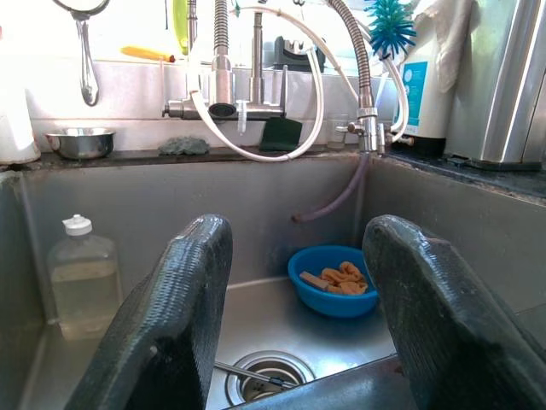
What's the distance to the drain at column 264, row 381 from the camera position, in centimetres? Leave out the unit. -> 40.7
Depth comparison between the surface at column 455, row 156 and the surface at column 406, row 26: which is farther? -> surface at column 455, row 156
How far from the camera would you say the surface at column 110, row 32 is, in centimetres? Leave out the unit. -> 50.8
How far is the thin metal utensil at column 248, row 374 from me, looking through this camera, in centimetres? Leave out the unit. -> 41.3
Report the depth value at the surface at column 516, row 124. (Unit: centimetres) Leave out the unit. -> 44.9
